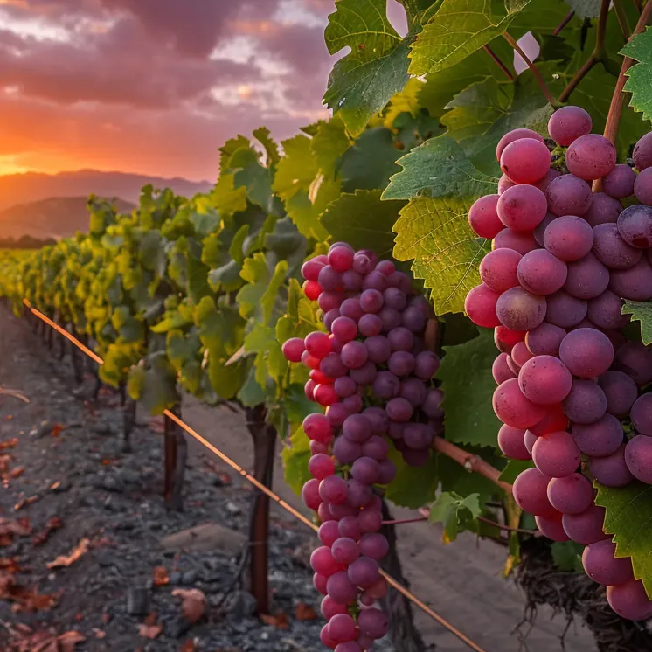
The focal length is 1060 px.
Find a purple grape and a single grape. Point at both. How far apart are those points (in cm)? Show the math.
Purple grape: at (599, 436), depth: about 40.1 cm
Single grape: at (586, 352), depth: about 39.5 cm
Gap across the image: about 3.3 cm
Depth gap = 40.1 - 39.5 = 0.6 cm
Distance = sqrt(gap across the image^2 + depth gap^2) = sqrt(3.3^2 + 0.6^2) = 3.4 cm
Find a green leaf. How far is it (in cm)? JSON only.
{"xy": [440, 248], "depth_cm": 45.0}
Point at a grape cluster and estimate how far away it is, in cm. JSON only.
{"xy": [360, 425], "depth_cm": 65.8}
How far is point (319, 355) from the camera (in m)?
0.667
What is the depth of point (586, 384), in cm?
40.1
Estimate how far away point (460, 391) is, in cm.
66.6
